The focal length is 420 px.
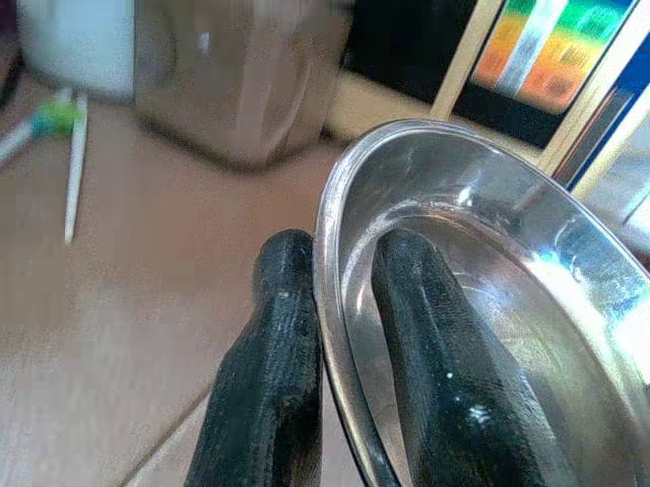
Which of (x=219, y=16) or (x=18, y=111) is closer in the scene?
(x=219, y=16)

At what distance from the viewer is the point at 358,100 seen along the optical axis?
31.9 centimetres

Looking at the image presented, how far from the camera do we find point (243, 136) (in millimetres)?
255

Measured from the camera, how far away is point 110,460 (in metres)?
0.12

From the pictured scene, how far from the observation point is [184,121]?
26.6 cm

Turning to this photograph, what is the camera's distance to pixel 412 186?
15.9 cm

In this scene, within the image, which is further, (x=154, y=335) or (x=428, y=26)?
(x=428, y=26)

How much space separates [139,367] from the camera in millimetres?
151

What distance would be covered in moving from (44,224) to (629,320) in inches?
10.28

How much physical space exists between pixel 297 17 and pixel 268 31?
18 mm

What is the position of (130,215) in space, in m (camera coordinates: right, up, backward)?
(-0.103, 0.014, -0.213)

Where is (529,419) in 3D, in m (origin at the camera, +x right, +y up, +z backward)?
(0.027, -0.024, -0.055)

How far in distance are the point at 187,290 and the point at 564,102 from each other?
263 millimetres

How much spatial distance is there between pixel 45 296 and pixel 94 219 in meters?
0.05

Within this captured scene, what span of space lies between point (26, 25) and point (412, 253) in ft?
1.12

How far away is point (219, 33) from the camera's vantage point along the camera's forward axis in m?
0.23

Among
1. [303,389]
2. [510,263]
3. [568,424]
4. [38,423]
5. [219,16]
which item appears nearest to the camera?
[303,389]

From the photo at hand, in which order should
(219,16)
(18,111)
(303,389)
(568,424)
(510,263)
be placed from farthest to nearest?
(18,111)
(219,16)
(510,263)
(568,424)
(303,389)

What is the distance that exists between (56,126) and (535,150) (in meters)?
0.32

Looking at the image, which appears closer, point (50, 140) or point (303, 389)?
point (303, 389)

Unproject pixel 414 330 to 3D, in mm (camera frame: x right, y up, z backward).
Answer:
(14, -14, -67)

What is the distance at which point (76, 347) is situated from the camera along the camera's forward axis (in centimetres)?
15.0

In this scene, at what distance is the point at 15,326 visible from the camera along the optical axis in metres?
0.15
